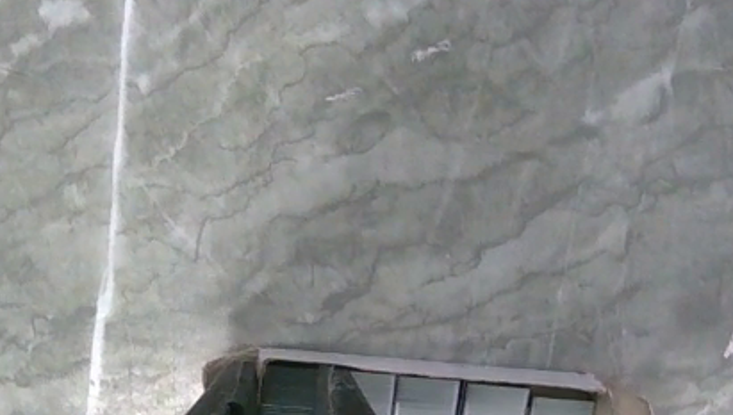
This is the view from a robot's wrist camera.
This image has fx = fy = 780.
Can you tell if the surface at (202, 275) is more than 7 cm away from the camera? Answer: yep
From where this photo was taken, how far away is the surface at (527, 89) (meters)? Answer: 0.146 m
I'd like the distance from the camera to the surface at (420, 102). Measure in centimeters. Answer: 14.6 cm
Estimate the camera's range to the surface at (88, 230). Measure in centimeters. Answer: 15.1 cm
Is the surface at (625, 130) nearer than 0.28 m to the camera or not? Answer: yep
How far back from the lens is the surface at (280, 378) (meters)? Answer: 0.154 m
